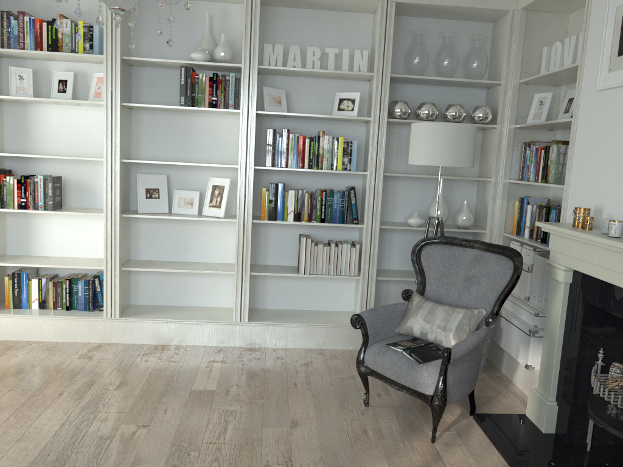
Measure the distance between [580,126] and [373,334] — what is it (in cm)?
170

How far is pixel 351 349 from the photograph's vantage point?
167 inches

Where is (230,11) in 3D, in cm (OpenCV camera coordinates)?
(-63, -173, 419)

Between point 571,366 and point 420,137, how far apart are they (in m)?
1.61

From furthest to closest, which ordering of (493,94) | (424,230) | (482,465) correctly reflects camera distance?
1. (424,230)
2. (493,94)
3. (482,465)

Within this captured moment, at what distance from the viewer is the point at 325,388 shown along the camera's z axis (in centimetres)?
350

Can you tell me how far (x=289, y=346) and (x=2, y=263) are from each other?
2240 millimetres

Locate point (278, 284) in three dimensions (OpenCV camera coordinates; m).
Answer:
(-0.28, 0.43, 4.53)

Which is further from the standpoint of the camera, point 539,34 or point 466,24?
point 466,24

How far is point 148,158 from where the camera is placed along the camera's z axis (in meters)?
4.31

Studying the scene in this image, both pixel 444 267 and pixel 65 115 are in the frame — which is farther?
pixel 65 115

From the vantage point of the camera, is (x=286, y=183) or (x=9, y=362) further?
(x=286, y=183)

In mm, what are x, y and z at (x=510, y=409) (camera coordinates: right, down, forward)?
(1231, 1091, 3342)

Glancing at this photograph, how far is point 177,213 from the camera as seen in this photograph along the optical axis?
13.9ft

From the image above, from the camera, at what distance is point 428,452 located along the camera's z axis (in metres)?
2.79

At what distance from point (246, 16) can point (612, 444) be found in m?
3.53

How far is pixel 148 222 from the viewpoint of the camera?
438 centimetres

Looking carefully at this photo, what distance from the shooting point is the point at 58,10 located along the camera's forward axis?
1868 millimetres

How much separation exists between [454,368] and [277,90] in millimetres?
2434

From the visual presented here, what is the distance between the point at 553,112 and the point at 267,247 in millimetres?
2446

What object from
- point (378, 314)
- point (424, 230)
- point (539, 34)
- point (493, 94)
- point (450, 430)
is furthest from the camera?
point (424, 230)

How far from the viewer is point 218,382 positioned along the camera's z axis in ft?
11.5

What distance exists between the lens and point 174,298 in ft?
14.7
